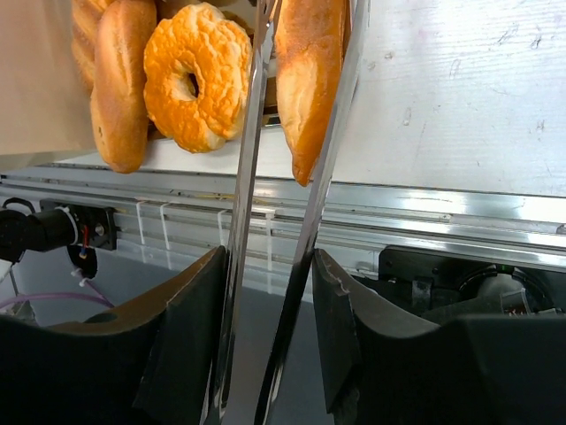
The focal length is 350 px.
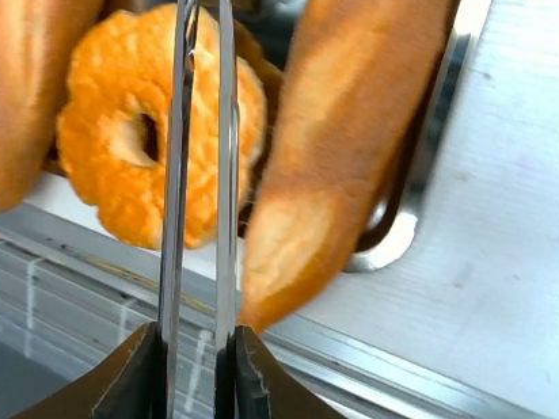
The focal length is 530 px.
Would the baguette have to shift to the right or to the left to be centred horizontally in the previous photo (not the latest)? Right
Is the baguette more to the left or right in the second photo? Right
